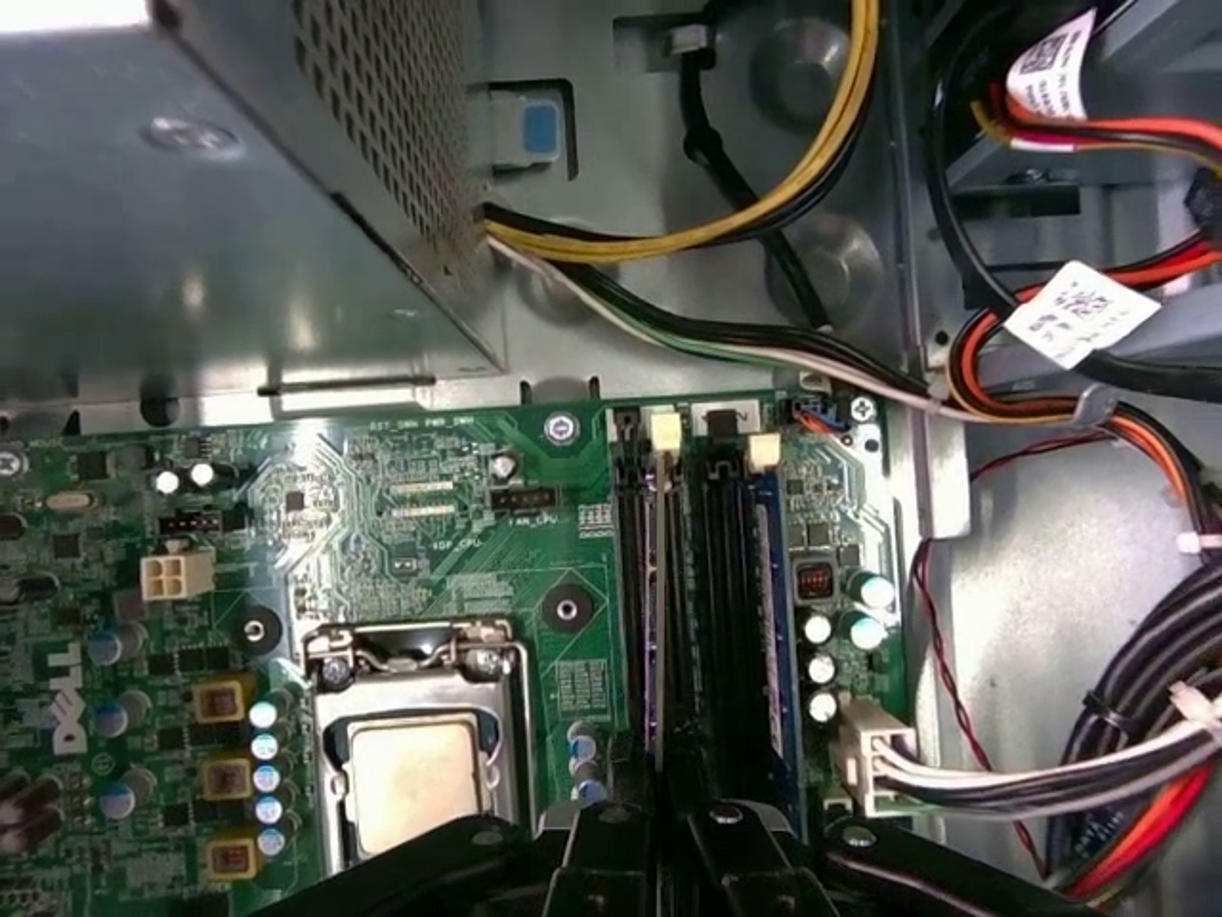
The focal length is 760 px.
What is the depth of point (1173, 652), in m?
0.135
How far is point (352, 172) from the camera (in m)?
0.073
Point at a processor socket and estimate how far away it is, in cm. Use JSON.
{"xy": [422, 705], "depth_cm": 17.7}
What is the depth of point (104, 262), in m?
0.082
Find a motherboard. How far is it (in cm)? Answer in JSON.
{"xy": [298, 644], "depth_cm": 18.2}
